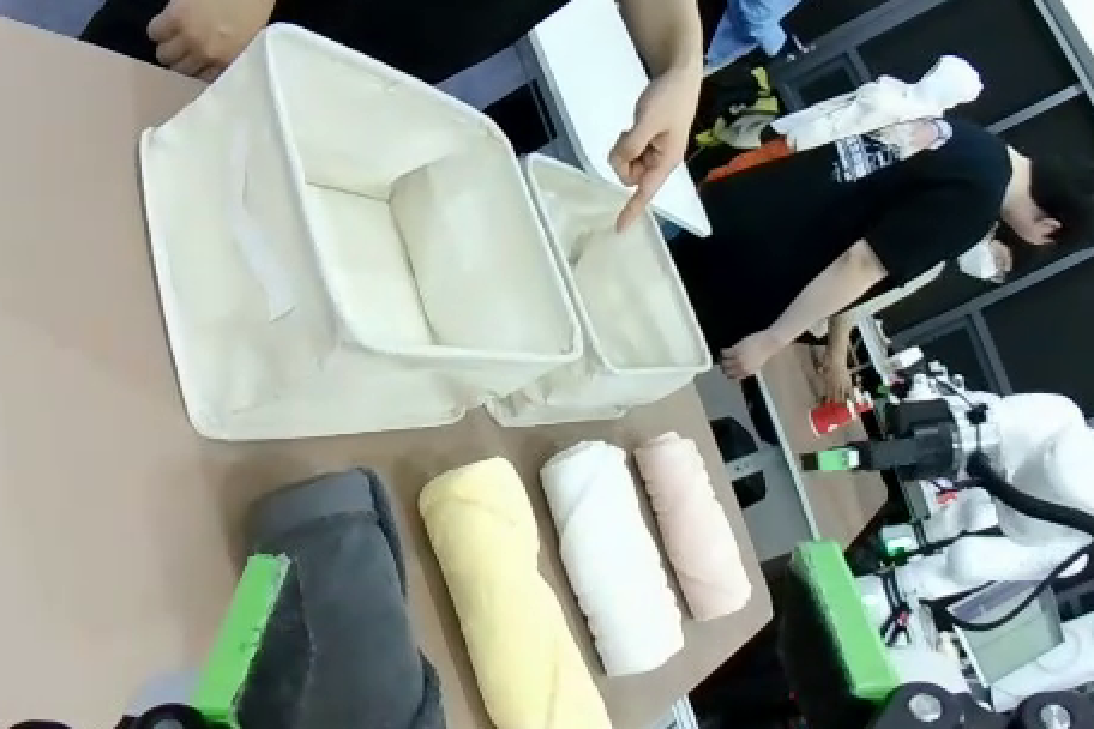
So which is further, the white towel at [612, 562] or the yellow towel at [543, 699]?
white towel
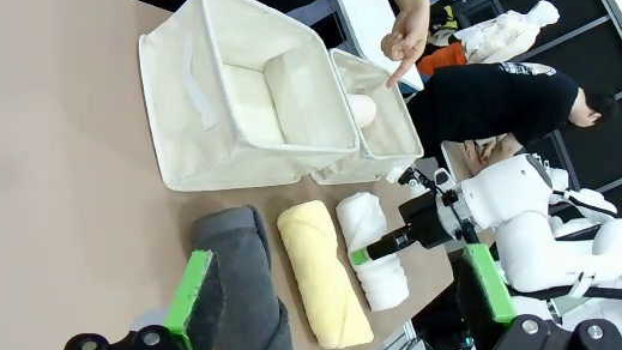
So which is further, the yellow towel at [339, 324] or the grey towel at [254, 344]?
yellow towel
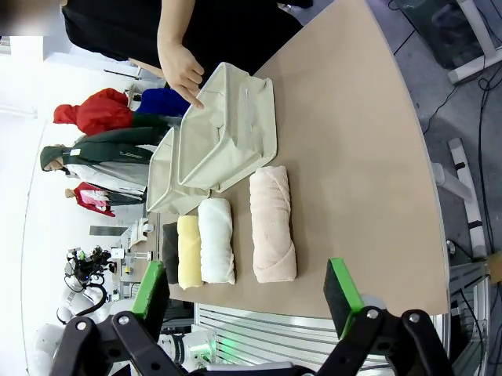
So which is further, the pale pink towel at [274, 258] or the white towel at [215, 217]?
white towel
